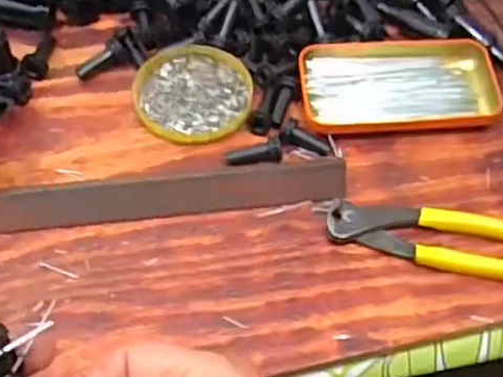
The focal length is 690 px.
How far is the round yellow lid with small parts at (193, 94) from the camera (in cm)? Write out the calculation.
Opposite edges: (133, 91), (254, 91)
Physical span: about 8.8 cm
Apparent span = 254 - 133 = 121 px
Distance from the camera = focal length * physical span / apparent span = 690 * 8.8 / 121 = 50.2 cm
